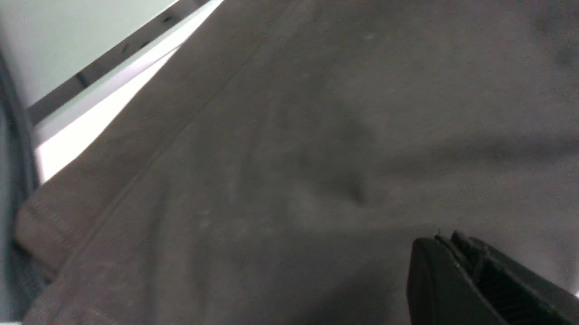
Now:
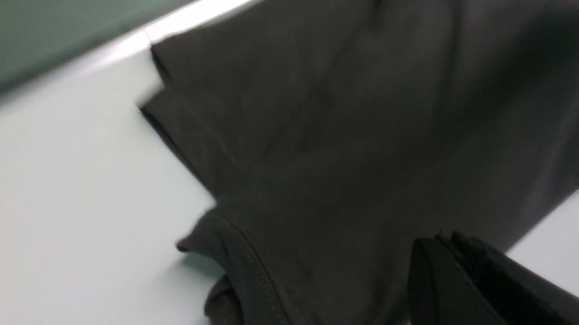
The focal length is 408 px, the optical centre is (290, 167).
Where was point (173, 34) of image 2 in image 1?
out of view
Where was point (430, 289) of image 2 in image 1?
on the gripper
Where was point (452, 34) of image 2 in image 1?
out of view
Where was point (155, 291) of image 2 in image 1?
out of view
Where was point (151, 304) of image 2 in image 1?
out of view
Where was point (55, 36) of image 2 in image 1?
out of view
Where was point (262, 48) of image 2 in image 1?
out of view
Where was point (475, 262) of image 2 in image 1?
on the gripper
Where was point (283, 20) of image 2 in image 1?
out of view
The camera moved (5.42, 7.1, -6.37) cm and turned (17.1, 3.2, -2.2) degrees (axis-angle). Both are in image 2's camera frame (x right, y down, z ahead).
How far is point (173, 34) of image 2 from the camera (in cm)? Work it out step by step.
Same point in image 1: out of view, so can't triangulate
Depth: about 32.3 cm
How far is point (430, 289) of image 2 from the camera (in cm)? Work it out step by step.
Same point in image 1: it moves with the camera, so can't triangulate
Depth: about 9.4 cm
